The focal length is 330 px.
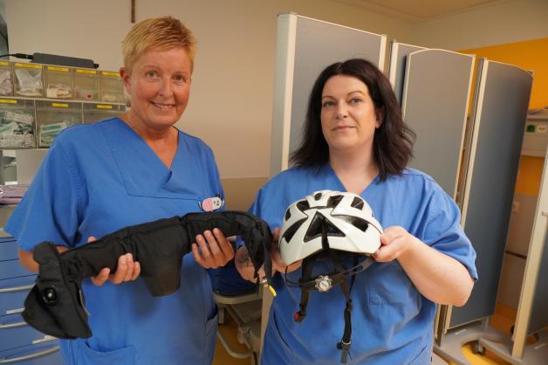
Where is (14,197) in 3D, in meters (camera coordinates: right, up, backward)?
(-1.53, -0.09, -1.96)

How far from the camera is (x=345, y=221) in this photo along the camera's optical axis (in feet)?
2.86

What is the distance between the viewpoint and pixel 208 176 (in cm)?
117

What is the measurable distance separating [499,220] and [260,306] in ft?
6.41

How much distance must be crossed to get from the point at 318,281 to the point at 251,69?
2.72 metres

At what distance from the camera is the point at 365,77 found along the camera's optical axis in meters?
1.07

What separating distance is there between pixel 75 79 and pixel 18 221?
1493mm

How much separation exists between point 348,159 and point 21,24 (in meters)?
2.48

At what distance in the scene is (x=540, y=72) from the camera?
2986mm

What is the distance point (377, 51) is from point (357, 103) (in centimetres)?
75

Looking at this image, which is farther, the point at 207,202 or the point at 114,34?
the point at 114,34

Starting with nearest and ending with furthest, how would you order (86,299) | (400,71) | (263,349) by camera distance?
(86,299) < (263,349) < (400,71)

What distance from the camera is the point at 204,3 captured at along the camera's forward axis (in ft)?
9.39

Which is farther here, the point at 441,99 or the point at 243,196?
the point at 243,196

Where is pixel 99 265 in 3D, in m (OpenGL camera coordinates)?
(-0.43, -0.20, -0.82)

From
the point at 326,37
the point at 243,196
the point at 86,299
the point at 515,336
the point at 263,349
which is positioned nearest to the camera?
the point at 86,299

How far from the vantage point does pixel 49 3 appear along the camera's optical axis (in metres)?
2.31

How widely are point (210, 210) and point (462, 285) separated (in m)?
0.81

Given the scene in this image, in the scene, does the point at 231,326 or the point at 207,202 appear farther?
the point at 231,326

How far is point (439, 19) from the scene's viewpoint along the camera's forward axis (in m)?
3.88

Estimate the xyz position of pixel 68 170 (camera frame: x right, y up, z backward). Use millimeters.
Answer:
(-574, 33, -925)

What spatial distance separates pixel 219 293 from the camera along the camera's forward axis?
2375mm

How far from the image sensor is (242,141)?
327cm
